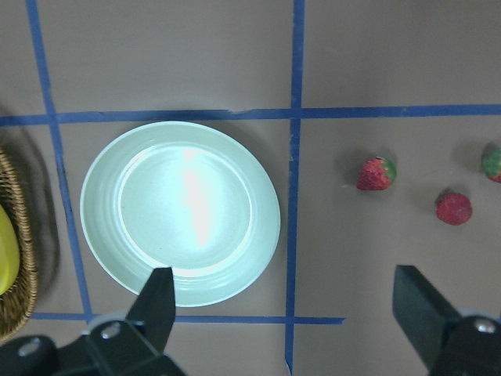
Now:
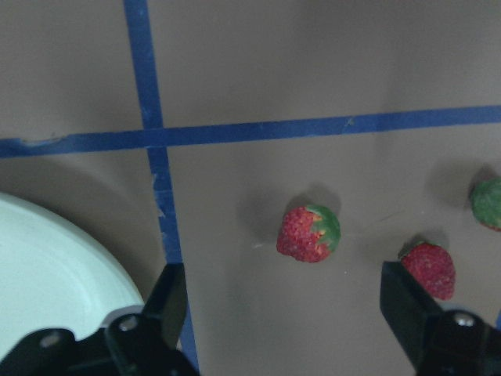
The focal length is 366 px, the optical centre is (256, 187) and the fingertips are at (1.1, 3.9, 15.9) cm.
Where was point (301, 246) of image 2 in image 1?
[373, 176]
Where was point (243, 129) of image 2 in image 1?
[343, 111]
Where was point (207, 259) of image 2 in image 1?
[312, 191]
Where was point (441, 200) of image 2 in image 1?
[463, 164]
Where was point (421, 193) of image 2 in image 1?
[450, 158]
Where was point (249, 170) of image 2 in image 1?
[344, 135]
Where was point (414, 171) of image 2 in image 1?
[445, 143]
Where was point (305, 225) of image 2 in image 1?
[376, 165]
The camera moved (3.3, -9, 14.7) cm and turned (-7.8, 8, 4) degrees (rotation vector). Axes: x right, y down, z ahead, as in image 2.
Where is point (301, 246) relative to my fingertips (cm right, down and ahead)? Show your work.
Same point in image 1: (373, 176)
Lens distortion: small
With the camera's turn undone = (373, 176) rotated by (7.8, -8, -4) degrees = (317, 121)
Disparity in y = 121 - 246 = -125 px
Pixels from centre = 121 - 187 = -66 px
Depth = (focal length * move down - pixels from centre * move ahead) / disparity = (366 * (-9) - (-66) * 14.7) / (-125) = (-3294 - (-970.2)) / (-125) = -2323.8 / (-125) = 18.6 cm
Right of the camera = (x - centre x) * depth / focal length = (301 - 256) * 18.6 / 366 = 2.3 cm
Down from the camera = (y - centre y) * depth / focal length = (246 - 187) * 18.6 / 366 = 3.0 cm
Offset = (right, down, depth) - fingertips = (2.3, 3.0, 18.6) - (1.1, 3.9, 15.9) = (1.2, -0.9, 2.7) cm
Between the fingers? no
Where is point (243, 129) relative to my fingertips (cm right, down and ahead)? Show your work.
Same point in image 1: (343, 111)
Lens distortion: small
With the camera's turn undone = (343, 111) rotated by (7.8, -8, -4) degrees = (285, 55)
Disparity in y = 55 - 129 = -74 px
Pixels from centre = 55 - 187 = -132 px
Depth = (focal length * move down - pixels from centre * move ahead) / disparity = (366 * (-9) - (-132) * 14.7) / (-74) = (-3294 - (-1940.4)) / (-74) = -1353.6 / (-74) = 18.3 cm
Right of the camera = (x - centre x) * depth / focal length = (243 - 256) * 18.3 / 366 = -0.7 cm
Down from the camera = (y - centre y) * depth / focal length = (129 - 187) * 18.3 / 366 = -2.9 cm
Offset = (right, down, depth) - fingertips = (-0.7, -2.9, 18.3) - (1.1, 3.9, 15.9) = (-1.8, -6.8, 2.4) cm
Between the fingers? no
